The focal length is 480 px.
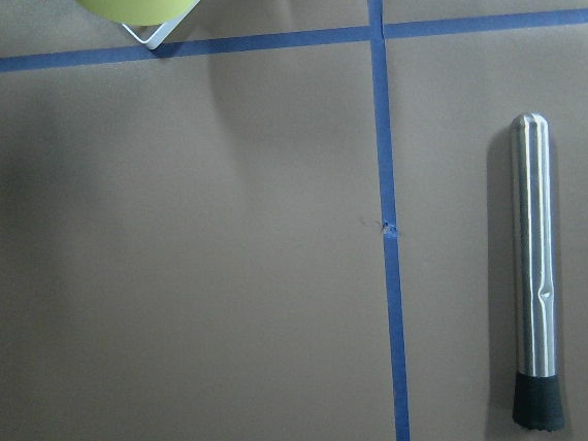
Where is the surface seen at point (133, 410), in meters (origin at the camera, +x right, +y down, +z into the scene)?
(-0.117, 0.139, 0.348)

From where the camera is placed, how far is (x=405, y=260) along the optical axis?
337 mm

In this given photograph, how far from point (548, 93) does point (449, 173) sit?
0.086 m

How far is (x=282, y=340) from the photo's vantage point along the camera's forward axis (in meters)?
0.342

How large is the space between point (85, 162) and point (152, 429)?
0.199m

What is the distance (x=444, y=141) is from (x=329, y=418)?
0.213 m

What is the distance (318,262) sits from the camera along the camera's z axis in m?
0.339

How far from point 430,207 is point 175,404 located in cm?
23.1

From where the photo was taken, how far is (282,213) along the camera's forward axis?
0.338 meters

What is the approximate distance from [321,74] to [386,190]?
0.092 meters

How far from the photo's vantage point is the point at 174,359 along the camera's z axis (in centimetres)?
34.5

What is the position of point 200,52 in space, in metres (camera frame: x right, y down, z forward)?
(-0.065, -0.117, 0.334)

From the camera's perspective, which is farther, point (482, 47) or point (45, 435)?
point (45, 435)

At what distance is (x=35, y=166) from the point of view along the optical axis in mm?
341

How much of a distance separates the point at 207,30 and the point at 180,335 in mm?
215

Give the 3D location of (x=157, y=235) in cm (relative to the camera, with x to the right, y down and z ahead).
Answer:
(-9.7, 1.1, 34.1)

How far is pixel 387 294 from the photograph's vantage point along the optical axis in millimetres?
338

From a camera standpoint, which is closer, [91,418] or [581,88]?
[581,88]

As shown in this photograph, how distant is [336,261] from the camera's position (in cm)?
33.8

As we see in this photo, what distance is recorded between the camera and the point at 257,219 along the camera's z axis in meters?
0.339
